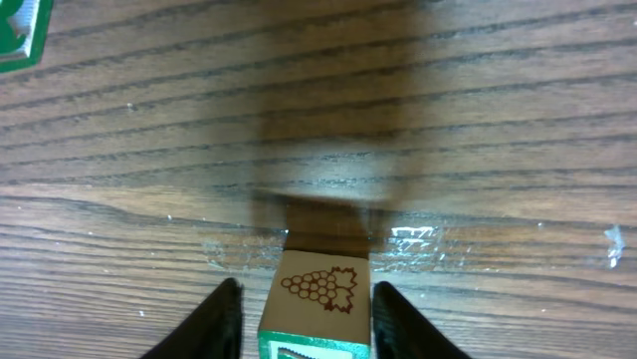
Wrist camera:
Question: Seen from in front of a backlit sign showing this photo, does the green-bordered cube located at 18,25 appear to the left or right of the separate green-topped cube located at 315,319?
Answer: left

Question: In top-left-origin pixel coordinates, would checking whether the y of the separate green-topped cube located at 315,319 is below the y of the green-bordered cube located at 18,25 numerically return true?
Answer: no

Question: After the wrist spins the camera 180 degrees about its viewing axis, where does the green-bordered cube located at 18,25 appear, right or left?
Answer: right

